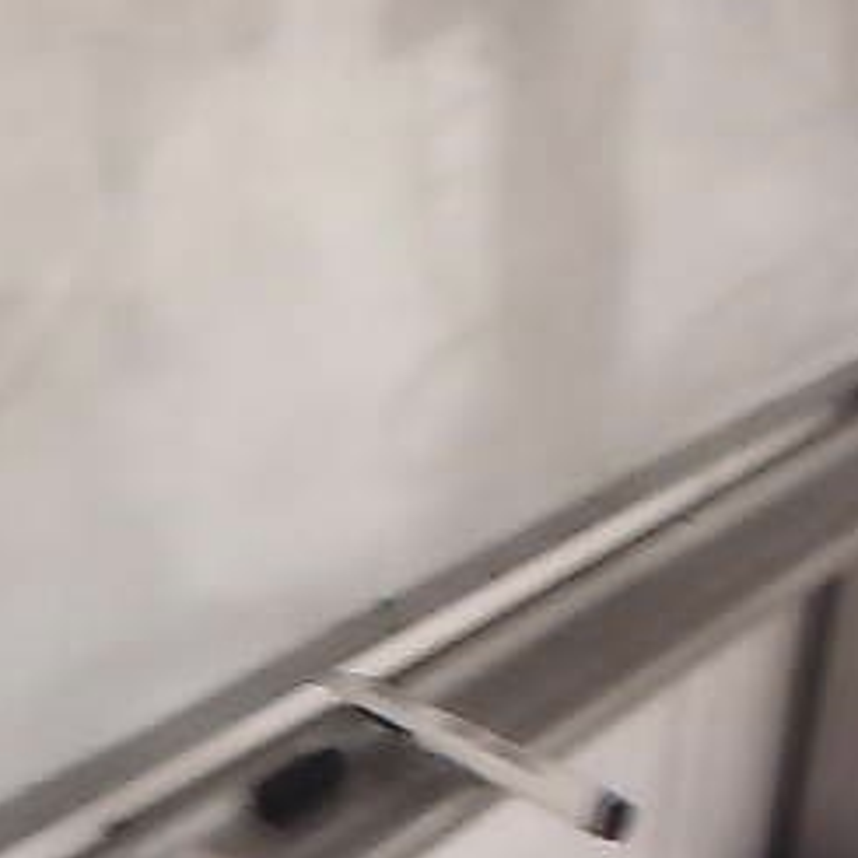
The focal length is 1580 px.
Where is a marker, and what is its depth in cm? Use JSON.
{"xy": [457, 740], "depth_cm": 55.4}
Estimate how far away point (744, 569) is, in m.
0.70
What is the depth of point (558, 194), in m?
0.59
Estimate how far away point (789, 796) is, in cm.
177.9
